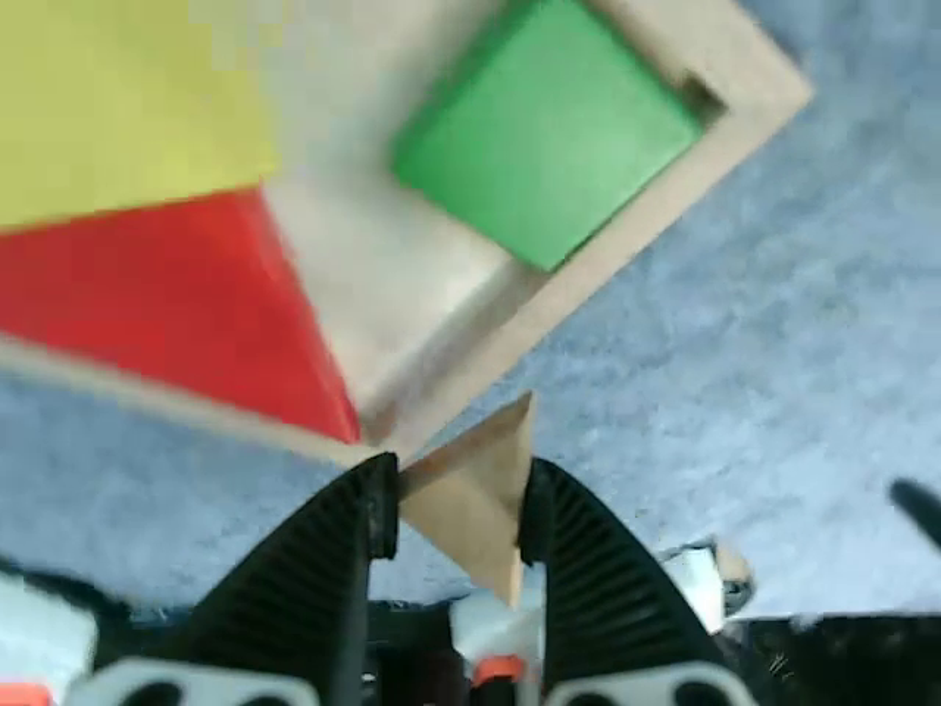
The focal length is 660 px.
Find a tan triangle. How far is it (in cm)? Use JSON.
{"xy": [474, 471], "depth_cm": 11.4}
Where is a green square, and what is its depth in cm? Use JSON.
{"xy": [547, 130], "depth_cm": 9.9}
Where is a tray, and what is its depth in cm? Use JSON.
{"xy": [647, 221], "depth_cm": 11.6}
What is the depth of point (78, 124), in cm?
9.1
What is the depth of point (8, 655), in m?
0.189
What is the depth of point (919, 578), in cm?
29.9
